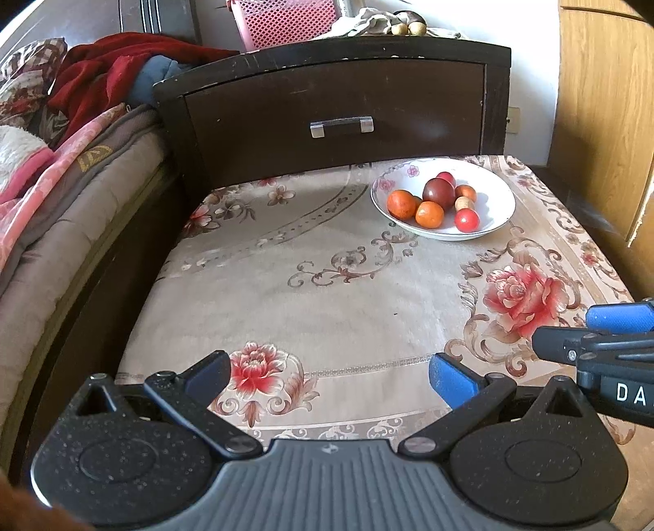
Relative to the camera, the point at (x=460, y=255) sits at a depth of 31.8 cm.
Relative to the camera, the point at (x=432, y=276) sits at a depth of 30.5 cm.
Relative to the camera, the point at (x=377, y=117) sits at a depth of 40.4 cm.
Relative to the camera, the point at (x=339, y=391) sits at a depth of 23.5 cm.
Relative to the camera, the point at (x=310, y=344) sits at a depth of 27.0 cm.
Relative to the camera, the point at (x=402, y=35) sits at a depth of 30.7 cm.
